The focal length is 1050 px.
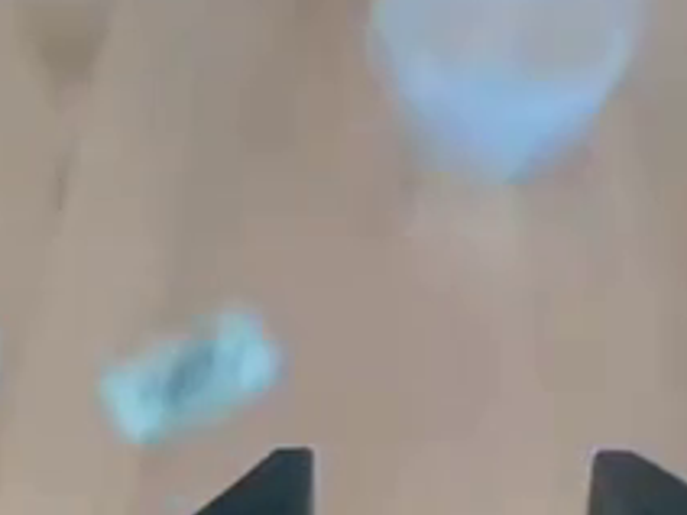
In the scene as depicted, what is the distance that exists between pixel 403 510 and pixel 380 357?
0.206 ft

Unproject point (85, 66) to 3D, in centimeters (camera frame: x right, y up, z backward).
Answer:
(-12.0, 8.8, -50.0)

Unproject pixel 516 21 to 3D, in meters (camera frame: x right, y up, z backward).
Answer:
(0.074, 0.100, -0.464)

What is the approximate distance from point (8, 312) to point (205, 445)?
0.099 m

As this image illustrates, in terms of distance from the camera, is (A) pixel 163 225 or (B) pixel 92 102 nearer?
(A) pixel 163 225

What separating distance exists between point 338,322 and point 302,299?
0.058 ft

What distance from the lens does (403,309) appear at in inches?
15.66

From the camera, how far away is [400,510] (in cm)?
34.0

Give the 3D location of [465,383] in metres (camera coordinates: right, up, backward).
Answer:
(0.043, -0.045, -0.374)

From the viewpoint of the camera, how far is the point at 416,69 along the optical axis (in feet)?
1.365

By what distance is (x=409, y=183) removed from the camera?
445 millimetres

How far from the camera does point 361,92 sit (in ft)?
1.590

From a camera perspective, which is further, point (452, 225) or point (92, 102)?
point (92, 102)

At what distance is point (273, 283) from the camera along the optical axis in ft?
1.336

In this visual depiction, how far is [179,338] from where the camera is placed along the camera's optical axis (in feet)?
1.275

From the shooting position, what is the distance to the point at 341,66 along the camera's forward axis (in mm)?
498

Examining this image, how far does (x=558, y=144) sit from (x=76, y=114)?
0.211m

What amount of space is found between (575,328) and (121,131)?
0.702 feet

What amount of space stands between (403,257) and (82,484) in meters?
0.150

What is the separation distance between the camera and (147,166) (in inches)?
17.82
